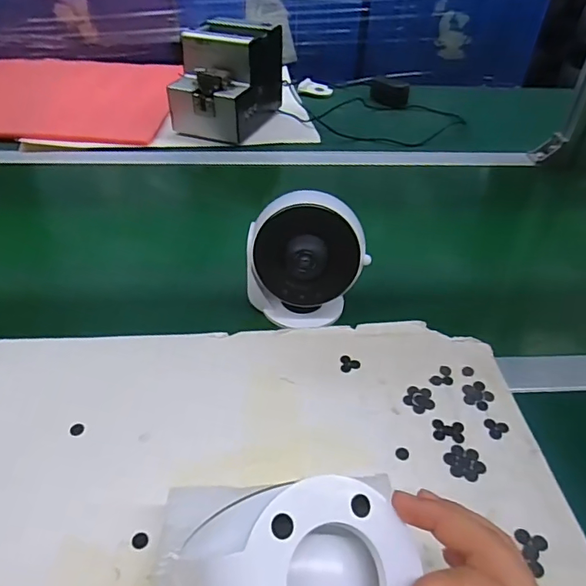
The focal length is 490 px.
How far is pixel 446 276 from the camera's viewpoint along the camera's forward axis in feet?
4.314

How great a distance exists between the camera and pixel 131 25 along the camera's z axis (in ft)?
3.449

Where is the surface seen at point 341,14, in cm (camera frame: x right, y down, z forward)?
(11.0, -62.3, 108.8)

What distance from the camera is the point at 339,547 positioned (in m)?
0.232

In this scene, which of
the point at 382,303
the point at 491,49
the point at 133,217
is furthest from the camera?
the point at 382,303

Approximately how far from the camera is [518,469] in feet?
1.217

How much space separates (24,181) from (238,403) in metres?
0.946

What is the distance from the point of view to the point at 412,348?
456 mm

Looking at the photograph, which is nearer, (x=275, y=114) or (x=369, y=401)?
(x=369, y=401)

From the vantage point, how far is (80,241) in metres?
1.243

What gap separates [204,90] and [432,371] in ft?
1.887

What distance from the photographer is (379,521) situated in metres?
0.224

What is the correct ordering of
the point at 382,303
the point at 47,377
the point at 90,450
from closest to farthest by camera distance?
the point at 90,450 → the point at 47,377 → the point at 382,303

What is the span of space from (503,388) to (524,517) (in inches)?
4.55

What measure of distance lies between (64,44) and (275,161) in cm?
63.6

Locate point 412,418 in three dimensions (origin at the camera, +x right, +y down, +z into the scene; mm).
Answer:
(100, 105, 406)

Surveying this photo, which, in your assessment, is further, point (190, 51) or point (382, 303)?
point (382, 303)

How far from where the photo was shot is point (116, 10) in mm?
1024

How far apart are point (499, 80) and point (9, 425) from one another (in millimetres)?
1234

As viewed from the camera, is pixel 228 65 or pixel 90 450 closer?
pixel 90 450

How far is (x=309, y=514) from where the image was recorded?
0.212 m

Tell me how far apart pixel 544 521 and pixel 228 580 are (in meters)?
0.255

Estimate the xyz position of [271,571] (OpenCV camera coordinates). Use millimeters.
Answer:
(-9, 113, 197)
